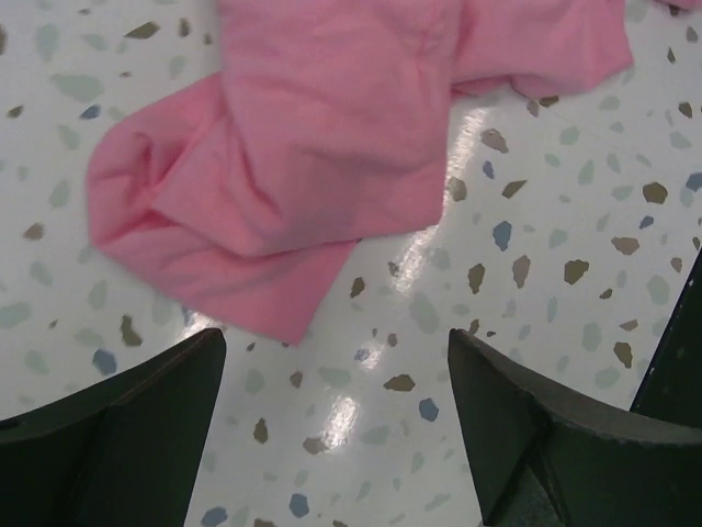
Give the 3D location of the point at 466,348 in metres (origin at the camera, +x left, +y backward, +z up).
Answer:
(-0.031, -0.123, -0.023)

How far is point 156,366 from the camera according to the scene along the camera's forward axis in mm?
104

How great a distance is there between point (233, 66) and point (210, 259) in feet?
0.318

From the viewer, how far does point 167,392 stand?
0.101m

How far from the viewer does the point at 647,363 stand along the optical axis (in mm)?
293

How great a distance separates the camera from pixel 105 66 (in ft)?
0.772

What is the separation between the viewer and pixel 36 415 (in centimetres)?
7.6

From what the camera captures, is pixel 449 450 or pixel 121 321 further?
pixel 449 450

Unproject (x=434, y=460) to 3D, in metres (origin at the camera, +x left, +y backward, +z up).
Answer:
(-0.050, -0.276, -0.125)

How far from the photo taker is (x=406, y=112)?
219 millimetres

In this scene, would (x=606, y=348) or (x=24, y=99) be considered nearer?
(x=24, y=99)

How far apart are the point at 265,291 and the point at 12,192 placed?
148mm

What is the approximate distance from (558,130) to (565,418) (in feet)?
0.819

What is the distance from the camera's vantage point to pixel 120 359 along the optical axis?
0.245 m

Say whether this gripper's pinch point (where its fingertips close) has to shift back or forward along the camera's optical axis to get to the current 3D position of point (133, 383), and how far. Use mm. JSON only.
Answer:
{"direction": "back", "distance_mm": 54}

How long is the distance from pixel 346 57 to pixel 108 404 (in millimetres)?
180

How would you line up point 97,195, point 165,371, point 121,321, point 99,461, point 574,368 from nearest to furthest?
point 99,461 < point 165,371 < point 97,195 < point 121,321 < point 574,368

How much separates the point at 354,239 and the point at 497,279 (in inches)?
3.78

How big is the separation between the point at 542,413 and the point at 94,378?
0.824 ft

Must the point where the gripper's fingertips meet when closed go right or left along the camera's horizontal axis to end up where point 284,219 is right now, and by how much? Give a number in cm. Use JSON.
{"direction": "left", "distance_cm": 2.7}

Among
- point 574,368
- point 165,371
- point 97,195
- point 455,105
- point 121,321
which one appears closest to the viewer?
point 165,371

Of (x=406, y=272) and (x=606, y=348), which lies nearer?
(x=406, y=272)

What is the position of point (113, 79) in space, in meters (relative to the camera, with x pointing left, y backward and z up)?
(0.137, -0.236, 0.105)

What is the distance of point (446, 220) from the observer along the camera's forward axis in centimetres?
26.8

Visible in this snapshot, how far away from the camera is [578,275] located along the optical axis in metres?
0.283

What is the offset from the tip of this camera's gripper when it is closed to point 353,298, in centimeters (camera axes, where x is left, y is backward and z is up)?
(-0.6, -11.4, 0.5)

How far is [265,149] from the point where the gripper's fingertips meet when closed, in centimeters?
9.7
